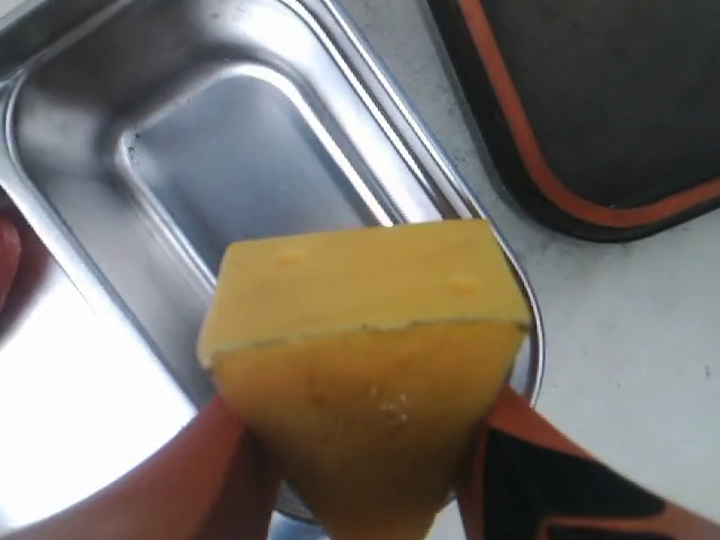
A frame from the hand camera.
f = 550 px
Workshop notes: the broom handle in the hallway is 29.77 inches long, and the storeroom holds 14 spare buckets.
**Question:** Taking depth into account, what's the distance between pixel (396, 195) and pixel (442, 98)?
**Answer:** 3.9 cm

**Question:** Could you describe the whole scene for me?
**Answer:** A gripper with reddish-orange fingers holds a yellow, wedge-shaped block that looks like cheese above a shiny metal tray. The tray rests on a pale surface, and a dark item with an orange band near its edge is at the upper right. Part of something red can also be seen at the left edge.

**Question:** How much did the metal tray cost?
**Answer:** Can't tell from the photo.

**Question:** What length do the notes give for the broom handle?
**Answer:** 29.77 inches

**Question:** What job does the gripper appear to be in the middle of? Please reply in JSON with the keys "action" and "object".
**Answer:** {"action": "holding an item over a tray", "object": "yellow wedge-shaped block"}

